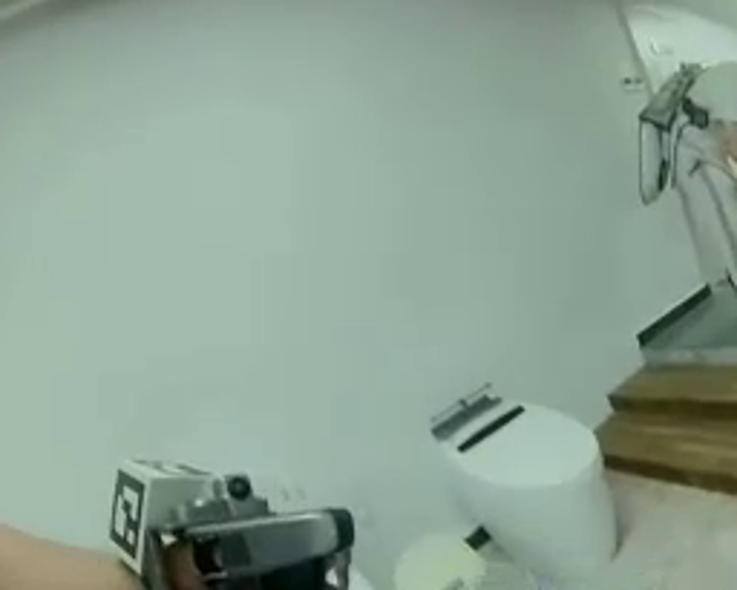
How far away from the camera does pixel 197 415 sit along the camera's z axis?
4.641 feet

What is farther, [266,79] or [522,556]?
[266,79]

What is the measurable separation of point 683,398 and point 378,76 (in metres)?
1.829

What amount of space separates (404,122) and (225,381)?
113.7 cm

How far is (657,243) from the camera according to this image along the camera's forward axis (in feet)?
7.039

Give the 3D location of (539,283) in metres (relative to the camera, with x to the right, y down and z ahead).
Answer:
(0.736, -0.070, 1.850)

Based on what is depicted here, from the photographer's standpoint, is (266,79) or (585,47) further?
(585,47)

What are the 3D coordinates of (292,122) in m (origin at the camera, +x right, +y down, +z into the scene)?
(-0.288, -0.602, 1.641)

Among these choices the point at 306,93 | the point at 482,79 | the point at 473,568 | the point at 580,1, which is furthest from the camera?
the point at 580,1

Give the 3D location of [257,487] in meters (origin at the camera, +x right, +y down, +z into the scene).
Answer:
(-0.392, 0.600, 1.420)

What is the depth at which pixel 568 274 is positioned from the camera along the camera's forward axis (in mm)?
1908

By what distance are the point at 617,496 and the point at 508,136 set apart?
5.370 ft

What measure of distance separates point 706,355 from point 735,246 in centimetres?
55.6

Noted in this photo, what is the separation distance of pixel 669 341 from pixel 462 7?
77.82 inches

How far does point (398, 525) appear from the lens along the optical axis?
4.977 feet

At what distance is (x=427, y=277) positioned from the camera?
5.588 feet

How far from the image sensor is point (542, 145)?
1.966 meters

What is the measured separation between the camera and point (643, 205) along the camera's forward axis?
2.147m

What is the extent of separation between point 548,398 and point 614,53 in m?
2.101

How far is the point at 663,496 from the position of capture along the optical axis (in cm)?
120.2

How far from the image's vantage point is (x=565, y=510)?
41.49 inches

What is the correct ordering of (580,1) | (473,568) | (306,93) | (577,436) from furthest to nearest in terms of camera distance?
(580,1)
(306,93)
(577,436)
(473,568)
